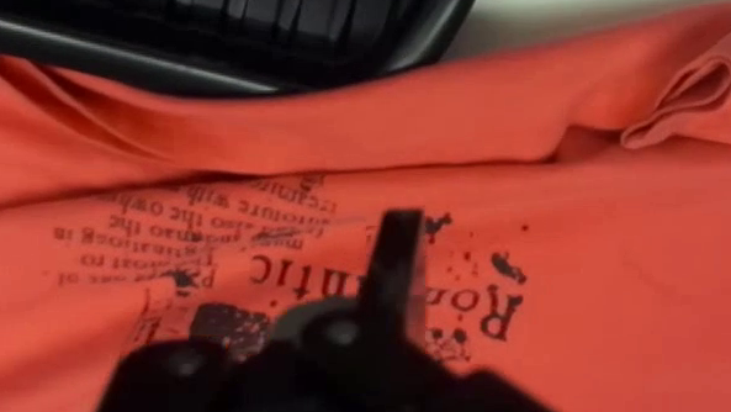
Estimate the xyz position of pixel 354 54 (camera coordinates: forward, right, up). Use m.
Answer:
(0.309, -0.004, 0.052)

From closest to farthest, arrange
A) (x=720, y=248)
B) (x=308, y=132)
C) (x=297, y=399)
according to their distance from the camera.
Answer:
1. (x=297, y=399)
2. (x=308, y=132)
3. (x=720, y=248)

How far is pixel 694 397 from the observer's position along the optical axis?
1.151 ft

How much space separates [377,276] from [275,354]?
0.063ft

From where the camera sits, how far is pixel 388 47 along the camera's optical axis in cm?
29.1

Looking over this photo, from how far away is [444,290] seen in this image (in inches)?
13.20

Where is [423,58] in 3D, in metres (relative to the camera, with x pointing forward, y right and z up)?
(0.285, 0.018, 0.047)

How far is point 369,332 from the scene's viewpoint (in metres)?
0.119

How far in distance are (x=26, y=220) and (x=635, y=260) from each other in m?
0.214

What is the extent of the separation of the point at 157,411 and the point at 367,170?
209mm

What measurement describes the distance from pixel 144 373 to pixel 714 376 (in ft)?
0.949

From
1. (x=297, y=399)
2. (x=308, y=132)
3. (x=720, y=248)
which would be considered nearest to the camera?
(x=297, y=399)

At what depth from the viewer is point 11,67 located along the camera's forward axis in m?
0.307

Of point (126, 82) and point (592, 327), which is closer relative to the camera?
point (126, 82)

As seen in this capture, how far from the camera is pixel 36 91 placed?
0.311 metres

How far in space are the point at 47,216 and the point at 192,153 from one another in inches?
2.21

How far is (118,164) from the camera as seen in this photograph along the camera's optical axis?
321mm

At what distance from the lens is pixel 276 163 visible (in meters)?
0.309

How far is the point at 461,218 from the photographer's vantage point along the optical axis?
0.320 metres

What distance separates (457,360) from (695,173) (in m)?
0.114

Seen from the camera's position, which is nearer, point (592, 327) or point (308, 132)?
point (308, 132)

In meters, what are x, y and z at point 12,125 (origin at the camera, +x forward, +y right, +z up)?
(0.321, -0.117, 0.028)
